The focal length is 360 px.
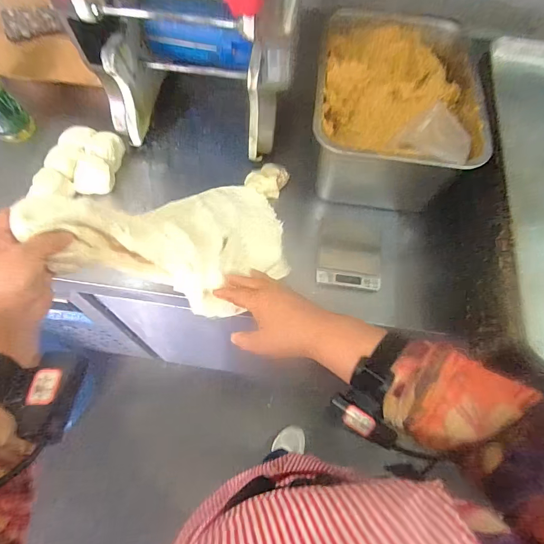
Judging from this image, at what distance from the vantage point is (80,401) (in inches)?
46.76

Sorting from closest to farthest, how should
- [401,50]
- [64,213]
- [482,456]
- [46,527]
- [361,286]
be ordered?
[482,456] < [64,213] < [361,286] < [401,50] < [46,527]

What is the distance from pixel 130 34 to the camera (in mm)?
578

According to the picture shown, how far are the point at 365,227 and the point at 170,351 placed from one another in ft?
3.068

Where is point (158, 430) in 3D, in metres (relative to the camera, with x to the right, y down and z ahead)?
(-0.394, 0.550, 1.238)

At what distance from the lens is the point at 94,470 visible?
3.751 feet

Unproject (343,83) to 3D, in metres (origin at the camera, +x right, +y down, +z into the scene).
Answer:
(0.112, -0.295, 0.570)

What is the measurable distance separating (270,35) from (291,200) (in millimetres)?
323

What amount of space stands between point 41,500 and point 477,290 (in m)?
1.291

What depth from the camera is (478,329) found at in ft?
1.679

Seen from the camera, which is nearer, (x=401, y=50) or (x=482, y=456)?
(x=482, y=456)

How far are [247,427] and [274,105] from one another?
1056 millimetres

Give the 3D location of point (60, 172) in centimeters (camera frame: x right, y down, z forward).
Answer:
(-35.6, -16.7, 61.3)

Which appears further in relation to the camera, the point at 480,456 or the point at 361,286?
the point at 361,286

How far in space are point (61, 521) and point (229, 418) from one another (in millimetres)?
563

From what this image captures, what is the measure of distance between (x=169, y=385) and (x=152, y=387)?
0.058 meters

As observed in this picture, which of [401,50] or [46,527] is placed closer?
[401,50]

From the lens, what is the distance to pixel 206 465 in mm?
1208

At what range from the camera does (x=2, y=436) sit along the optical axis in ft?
0.860

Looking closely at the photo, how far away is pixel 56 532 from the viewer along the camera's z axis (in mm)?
1042

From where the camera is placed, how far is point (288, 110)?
67.6cm

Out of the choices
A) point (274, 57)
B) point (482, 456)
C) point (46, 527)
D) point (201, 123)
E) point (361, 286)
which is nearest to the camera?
point (482, 456)

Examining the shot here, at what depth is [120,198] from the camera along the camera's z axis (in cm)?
64.8
